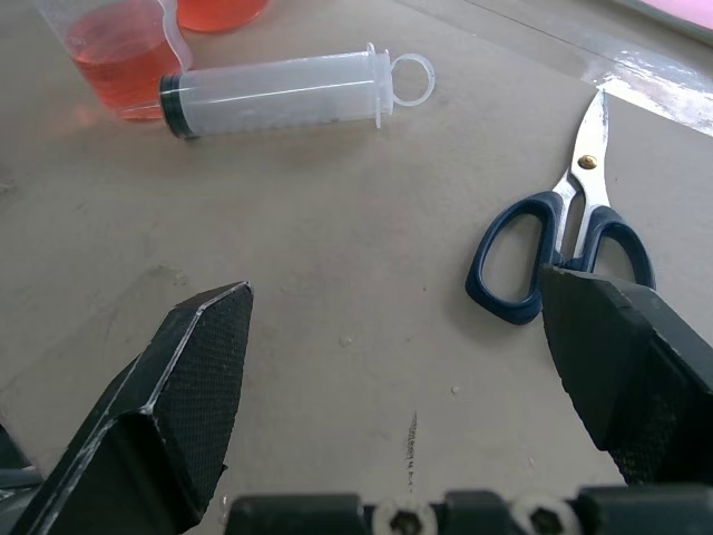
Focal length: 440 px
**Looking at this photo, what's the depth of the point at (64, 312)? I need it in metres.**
roughly 0.19 m

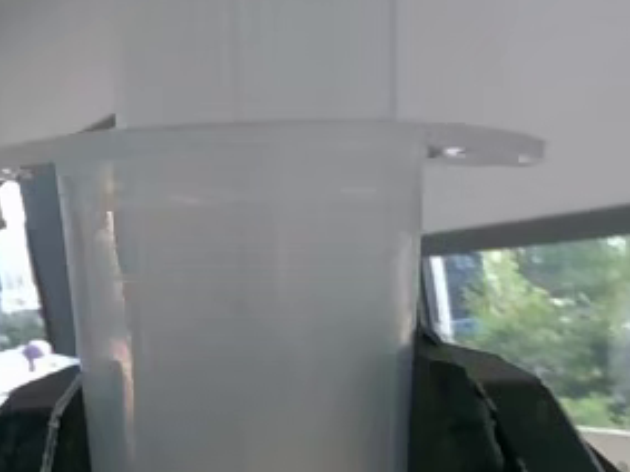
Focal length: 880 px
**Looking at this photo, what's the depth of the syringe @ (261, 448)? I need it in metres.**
roughly 0.08 m

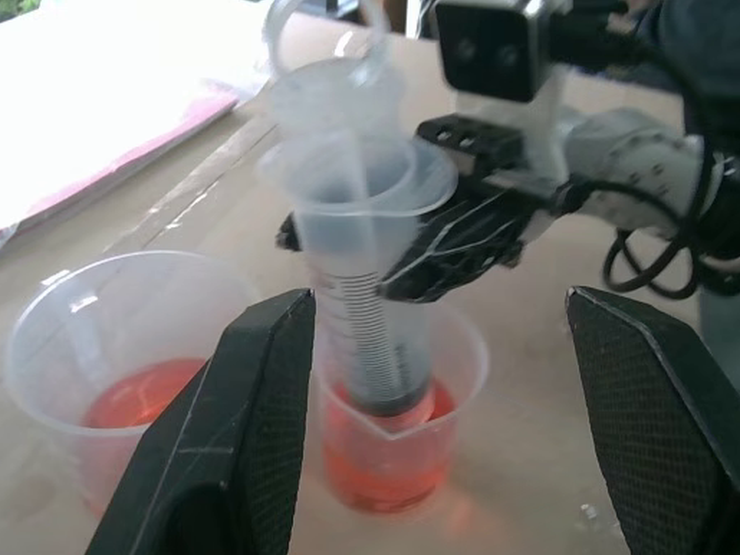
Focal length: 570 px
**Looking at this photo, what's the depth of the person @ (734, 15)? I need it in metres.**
roughly 0.84 m

